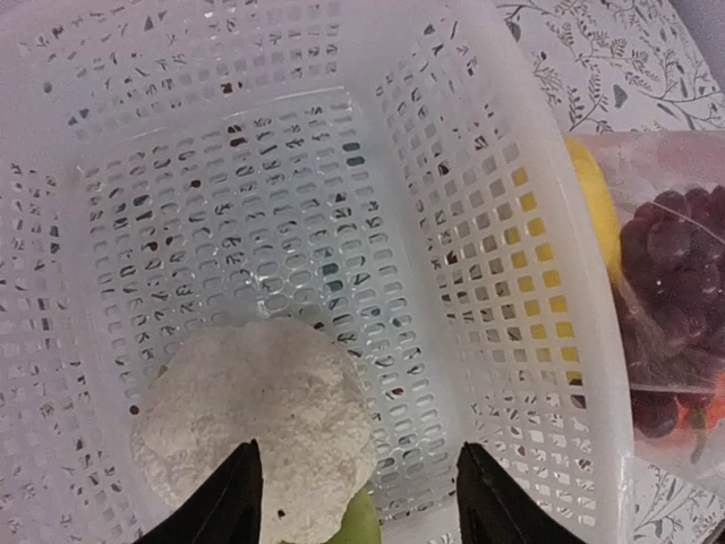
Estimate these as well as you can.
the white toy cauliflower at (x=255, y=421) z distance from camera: 13.0cm
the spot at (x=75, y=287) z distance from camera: 18.8cm
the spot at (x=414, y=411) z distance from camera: 21.1cm
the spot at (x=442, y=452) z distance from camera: 21.1cm
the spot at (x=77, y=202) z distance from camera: 19.4cm
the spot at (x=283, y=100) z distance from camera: 22.4cm
